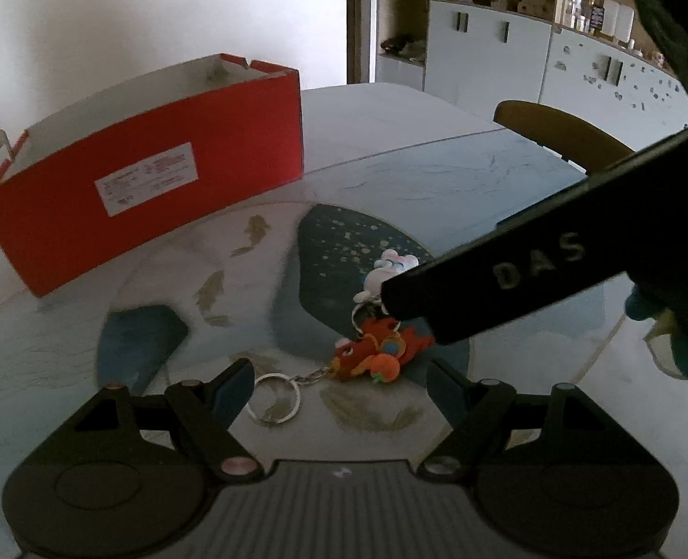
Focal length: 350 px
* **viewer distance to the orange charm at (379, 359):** 6.6 in.
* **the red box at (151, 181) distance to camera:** 8.7 in.
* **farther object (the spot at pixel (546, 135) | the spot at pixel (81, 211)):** The spot at pixel (546, 135).
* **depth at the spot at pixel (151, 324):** 7.7 in.
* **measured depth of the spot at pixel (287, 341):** 7.5 in.
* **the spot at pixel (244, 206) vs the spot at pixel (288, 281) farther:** The spot at pixel (244, 206).
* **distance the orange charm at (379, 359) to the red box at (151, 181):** 8.0 in.
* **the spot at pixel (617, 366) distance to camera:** 6.7 in.
